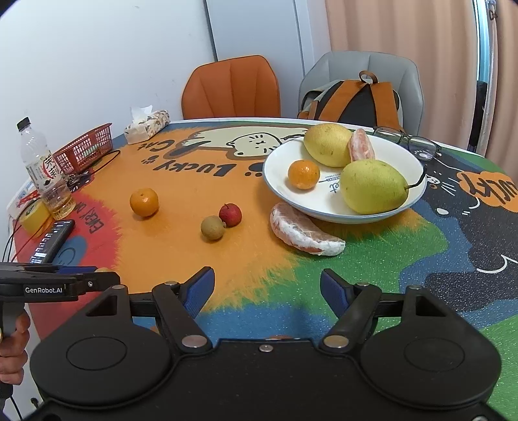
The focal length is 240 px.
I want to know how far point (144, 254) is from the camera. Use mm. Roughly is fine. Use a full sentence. Point (144, 254) has a depth from the camera of 263 millimetres.
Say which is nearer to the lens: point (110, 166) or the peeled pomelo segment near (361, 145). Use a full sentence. Comparing point (110, 166) and the peeled pomelo segment near (361, 145), the smaller distance from the camera belongs to the peeled pomelo segment near (361, 145).
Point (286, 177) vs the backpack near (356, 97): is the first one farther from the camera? No
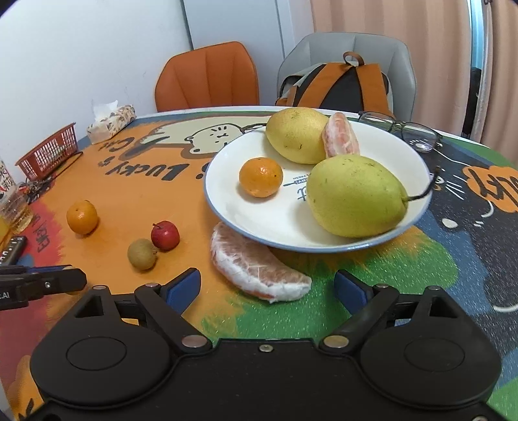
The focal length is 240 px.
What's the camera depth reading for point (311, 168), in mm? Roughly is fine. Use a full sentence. Point (311, 168) is at a depth of 258 millimetres.
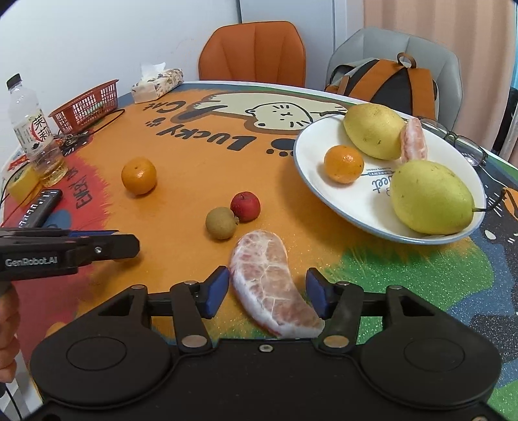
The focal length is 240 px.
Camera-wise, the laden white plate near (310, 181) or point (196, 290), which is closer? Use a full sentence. Comparing the laden white plate near (310, 181) with point (196, 290), the nearer to the camera is point (196, 290).
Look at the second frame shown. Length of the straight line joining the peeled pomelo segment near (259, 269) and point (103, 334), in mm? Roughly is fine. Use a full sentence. The peeled pomelo segment near (259, 269) and point (103, 334) are 114 millimetres apart.
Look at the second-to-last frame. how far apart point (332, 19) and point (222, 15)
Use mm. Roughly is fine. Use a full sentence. The vector from point (332, 19) to point (222, 15) has a length of 641 millimetres.
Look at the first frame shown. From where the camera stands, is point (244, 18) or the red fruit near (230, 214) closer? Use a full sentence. Looking at point (244, 18) and the red fruit near (230, 214), the camera sits closer to the red fruit near (230, 214).
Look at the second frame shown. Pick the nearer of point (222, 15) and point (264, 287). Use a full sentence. Between point (222, 15) and point (264, 287), the lens is nearest to point (264, 287).
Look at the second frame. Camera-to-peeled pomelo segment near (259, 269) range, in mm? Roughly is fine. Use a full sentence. The scene depth at the peeled pomelo segment near (259, 269) is 156 millimetres.
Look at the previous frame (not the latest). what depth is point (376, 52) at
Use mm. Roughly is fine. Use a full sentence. The z-distance from the camera to point (376, 52) is 567 millimetres.
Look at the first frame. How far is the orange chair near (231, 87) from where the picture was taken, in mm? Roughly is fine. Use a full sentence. Along the camera's viewing axis, the orange chair near (231, 87) is 1062 millimetres out.
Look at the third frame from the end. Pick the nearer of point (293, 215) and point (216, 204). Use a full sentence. Checking point (293, 215) against point (216, 204), the one with less depth is point (293, 215).
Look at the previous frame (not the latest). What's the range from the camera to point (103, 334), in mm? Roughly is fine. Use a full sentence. From the lens, point (103, 334) is about 50 millimetres away.
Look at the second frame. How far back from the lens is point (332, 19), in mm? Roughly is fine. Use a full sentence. The range from the camera to point (332, 19) is 1010 millimetres.
